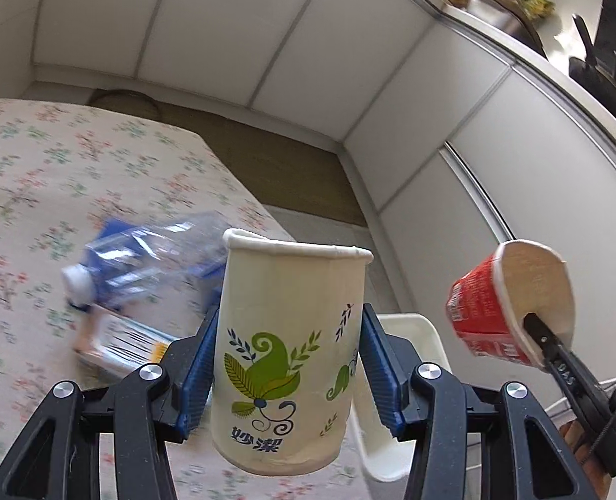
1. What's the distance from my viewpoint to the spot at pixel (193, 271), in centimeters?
approximately 28.2 centimeters
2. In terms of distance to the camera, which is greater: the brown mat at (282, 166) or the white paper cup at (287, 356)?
the brown mat
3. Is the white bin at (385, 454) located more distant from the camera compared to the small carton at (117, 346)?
yes
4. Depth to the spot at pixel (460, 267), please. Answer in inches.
approximately 26.5 inches
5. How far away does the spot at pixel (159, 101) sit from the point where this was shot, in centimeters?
approximately 84.2 centimeters
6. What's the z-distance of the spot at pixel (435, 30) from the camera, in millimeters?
approximately 763 millimeters
